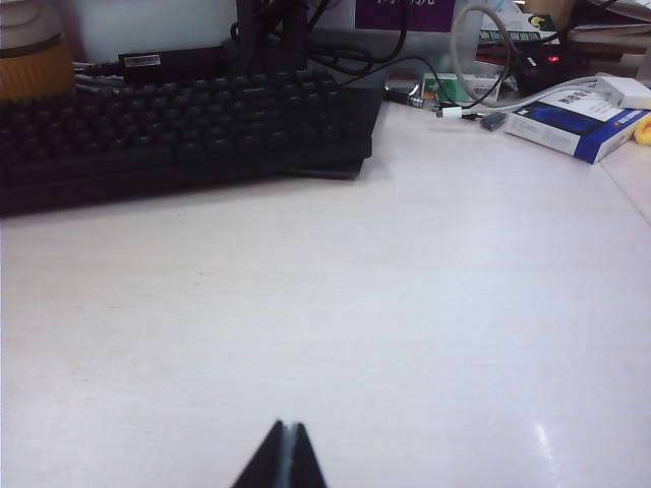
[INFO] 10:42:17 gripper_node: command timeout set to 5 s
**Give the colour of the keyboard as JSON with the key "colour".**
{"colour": "black"}

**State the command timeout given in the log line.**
The command timeout is 5 s.

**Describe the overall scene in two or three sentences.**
A pale desk fills most of the view, with its near area left clear. A keyboard sits at the back left, and a clutter of cables, small boxes and other items runs along the far edge. A dark pointed gripper tip shows at the bottom of the photo.

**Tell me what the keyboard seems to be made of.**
The keyboard seems to be made of plastic.

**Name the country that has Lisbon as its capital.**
Lisbon is the capital of Portugal.

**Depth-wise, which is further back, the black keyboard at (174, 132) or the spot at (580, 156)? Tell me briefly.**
The spot at (580, 156), by depth.

